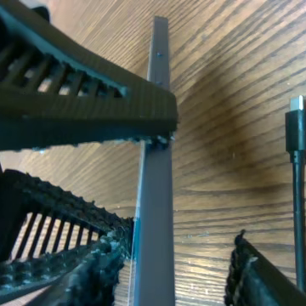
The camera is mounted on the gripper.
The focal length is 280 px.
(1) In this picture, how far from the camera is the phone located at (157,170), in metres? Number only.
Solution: 0.071
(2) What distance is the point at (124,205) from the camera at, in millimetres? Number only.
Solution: 249
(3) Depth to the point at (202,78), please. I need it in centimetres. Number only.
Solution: 18.7
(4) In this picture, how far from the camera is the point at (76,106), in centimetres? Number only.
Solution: 6.4
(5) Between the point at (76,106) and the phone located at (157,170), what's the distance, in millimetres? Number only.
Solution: 25
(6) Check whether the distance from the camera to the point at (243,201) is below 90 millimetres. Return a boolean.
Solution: false
